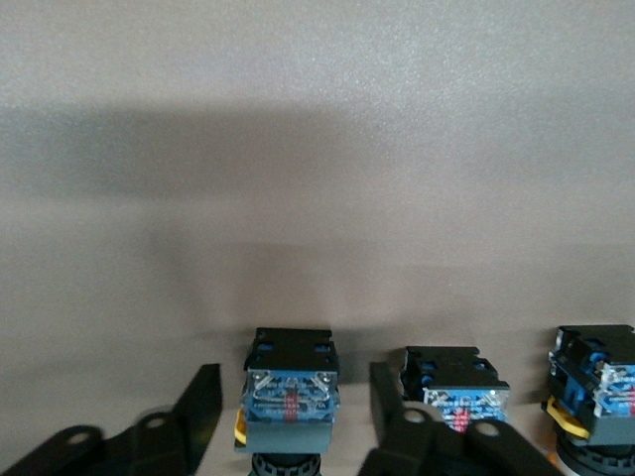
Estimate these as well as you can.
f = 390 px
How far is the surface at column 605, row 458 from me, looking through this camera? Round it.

That's 6 inches.

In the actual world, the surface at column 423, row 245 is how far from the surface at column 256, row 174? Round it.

Close to 3 inches.

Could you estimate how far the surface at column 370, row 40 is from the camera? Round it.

5 inches, roughly.

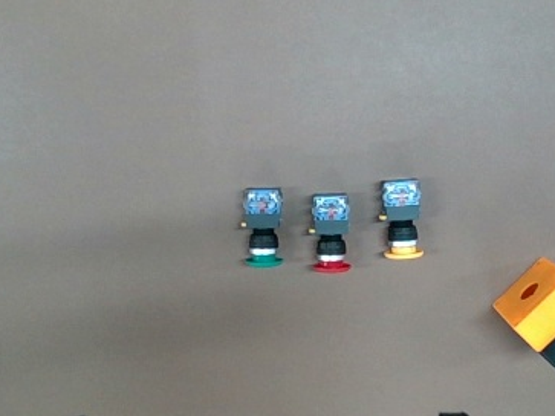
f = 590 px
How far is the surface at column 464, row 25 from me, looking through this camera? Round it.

That's 22 inches.

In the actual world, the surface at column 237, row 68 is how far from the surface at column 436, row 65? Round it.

Close to 8 inches.

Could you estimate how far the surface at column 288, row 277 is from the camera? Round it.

24 inches, roughly.

